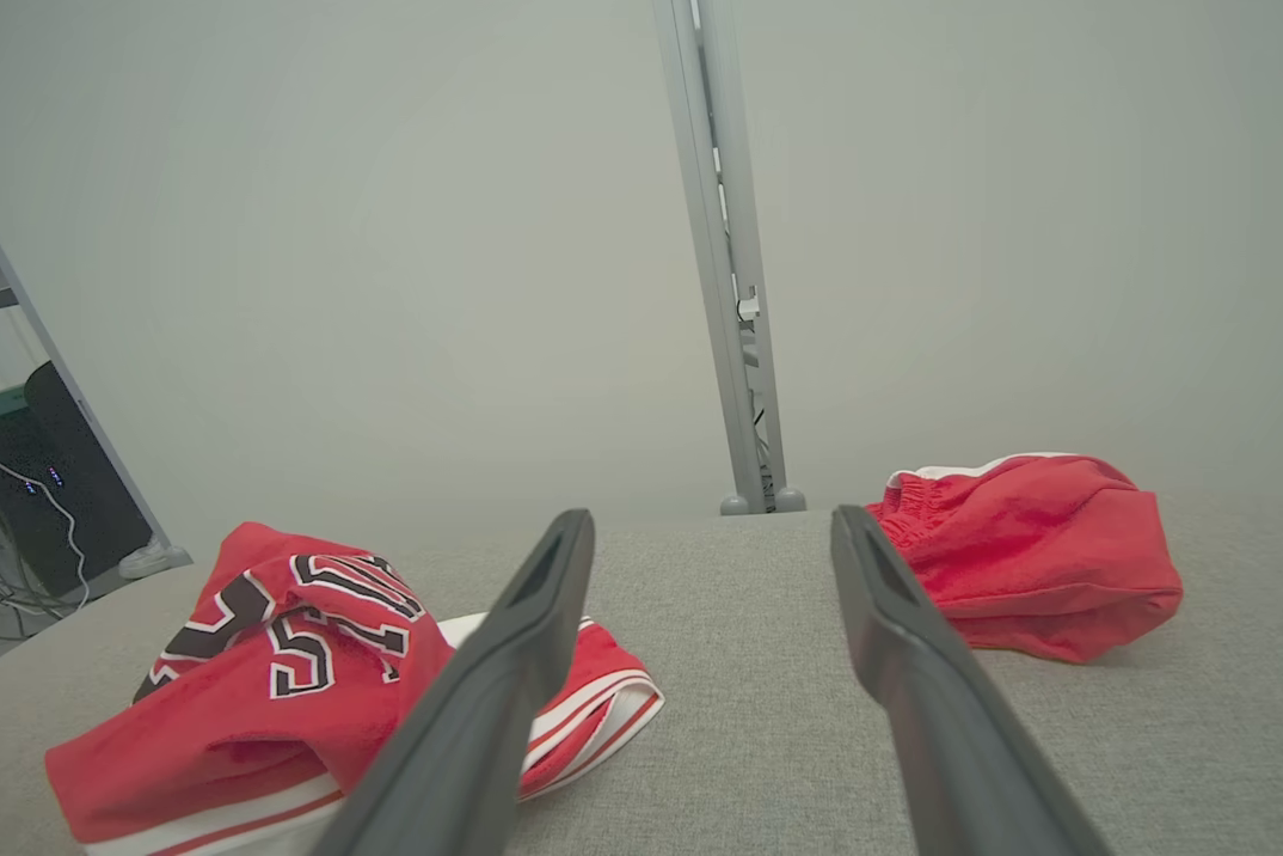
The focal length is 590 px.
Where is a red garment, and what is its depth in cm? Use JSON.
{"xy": [1025, 535], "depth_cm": 28.8}
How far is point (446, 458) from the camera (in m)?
0.791
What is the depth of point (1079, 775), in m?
0.214
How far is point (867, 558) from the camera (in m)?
0.089
